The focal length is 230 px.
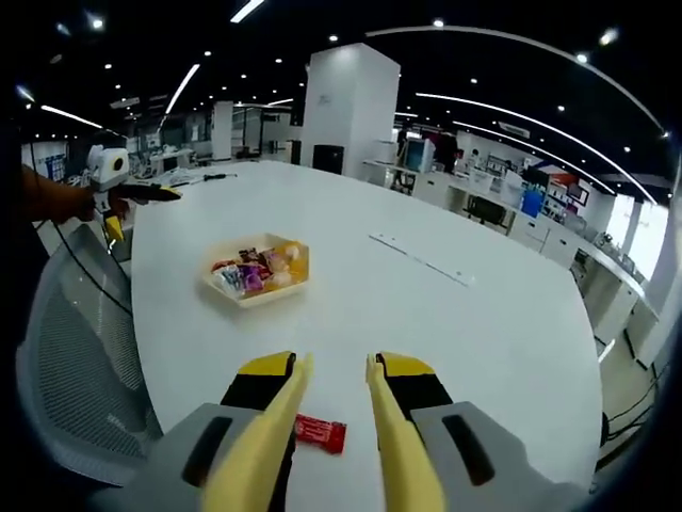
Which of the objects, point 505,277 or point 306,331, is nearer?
point 306,331

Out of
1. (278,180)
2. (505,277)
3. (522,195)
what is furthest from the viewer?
(522,195)

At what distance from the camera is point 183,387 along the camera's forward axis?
7.34 inches

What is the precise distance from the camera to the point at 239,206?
720 millimetres

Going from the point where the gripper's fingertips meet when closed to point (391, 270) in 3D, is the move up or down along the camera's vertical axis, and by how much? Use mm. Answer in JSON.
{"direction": "up", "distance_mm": 27}

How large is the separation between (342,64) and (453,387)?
360.7 cm

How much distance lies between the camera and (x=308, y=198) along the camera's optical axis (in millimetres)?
860

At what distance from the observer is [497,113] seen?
145.99 inches

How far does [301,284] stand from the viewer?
345 mm

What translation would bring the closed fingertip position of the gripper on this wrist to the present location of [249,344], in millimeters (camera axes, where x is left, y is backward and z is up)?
(128, -140, -60)

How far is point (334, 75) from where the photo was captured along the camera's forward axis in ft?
8.201

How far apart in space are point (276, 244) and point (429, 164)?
8.109 ft

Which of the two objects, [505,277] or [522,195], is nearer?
[505,277]

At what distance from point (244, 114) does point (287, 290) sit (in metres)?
7.349

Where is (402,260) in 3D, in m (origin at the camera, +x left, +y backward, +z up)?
(-0.149, -0.507, -0.009)

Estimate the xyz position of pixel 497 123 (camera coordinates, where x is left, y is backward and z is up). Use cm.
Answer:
(-431.0, -413.6, 362.2)

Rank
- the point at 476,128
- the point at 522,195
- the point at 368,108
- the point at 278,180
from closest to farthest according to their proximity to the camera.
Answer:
1. the point at 278,180
2. the point at 522,195
3. the point at 368,108
4. the point at 476,128

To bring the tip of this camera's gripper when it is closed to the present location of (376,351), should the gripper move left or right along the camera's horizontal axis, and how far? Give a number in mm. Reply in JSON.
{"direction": "right", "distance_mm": 41}

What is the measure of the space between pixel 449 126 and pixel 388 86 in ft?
12.281

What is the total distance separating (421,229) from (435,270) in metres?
0.248

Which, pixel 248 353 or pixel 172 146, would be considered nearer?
pixel 248 353

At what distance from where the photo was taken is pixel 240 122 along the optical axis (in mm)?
5573

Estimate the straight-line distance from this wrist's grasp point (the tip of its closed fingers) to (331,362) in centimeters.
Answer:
15.6

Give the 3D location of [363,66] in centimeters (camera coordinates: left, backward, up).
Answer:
(-36.0, -227.1, 262.8)

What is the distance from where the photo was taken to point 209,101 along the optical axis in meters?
4.797

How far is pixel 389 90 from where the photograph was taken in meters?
2.785

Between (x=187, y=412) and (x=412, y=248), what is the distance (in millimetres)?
583
